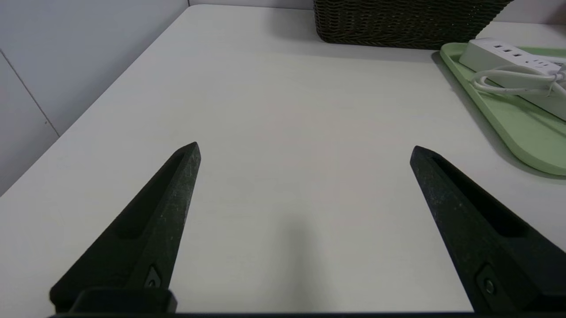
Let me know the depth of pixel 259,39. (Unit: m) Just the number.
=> 0.440
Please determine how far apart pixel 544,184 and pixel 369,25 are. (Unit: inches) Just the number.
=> 11.4
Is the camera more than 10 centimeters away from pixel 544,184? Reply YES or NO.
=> YES
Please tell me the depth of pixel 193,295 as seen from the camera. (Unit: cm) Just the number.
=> 16.7
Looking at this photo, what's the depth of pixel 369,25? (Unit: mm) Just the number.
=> 406
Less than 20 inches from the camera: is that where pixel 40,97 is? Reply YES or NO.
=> YES
